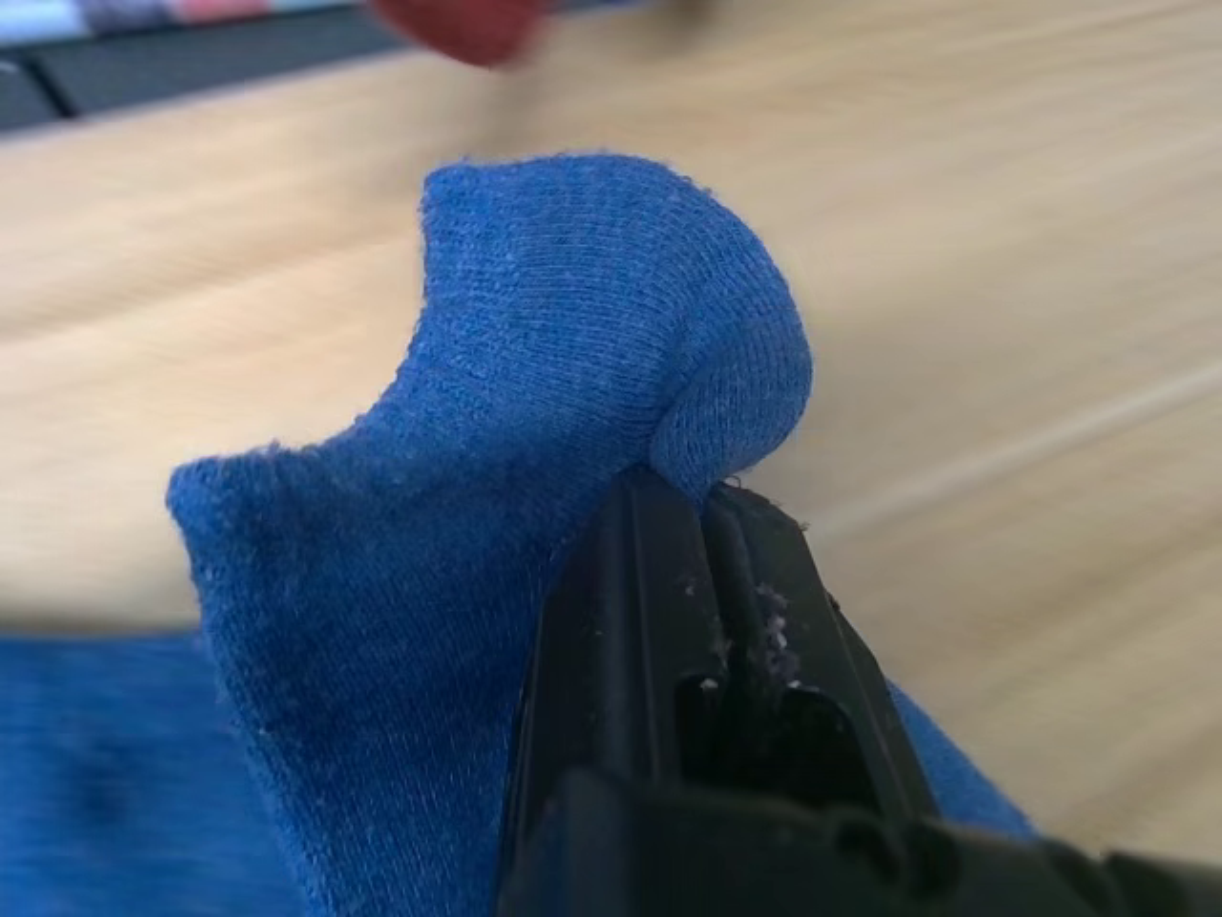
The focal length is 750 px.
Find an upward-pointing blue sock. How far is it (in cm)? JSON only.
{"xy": [608, 329], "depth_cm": 9.4}
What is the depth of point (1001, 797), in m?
0.086
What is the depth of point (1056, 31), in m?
0.202
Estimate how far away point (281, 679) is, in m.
0.072
